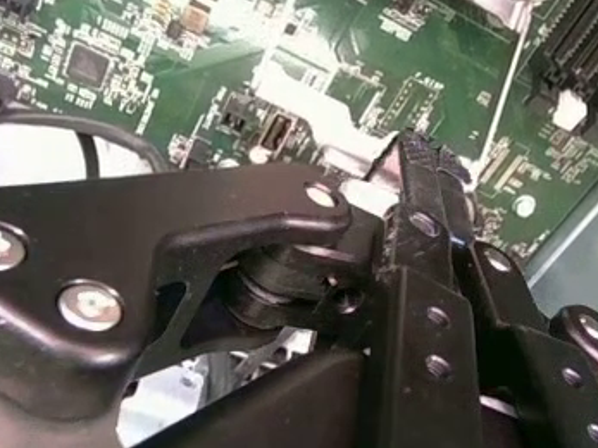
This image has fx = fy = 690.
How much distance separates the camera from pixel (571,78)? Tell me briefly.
The camera is 19.1 cm from pixel (571,78).
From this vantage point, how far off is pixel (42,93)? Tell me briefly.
The camera is 21.9 cm from pixel (42,93).
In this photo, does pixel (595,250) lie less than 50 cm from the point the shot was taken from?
Yes
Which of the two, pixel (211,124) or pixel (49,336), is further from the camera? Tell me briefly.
Pixel (211,124), it's more distant.
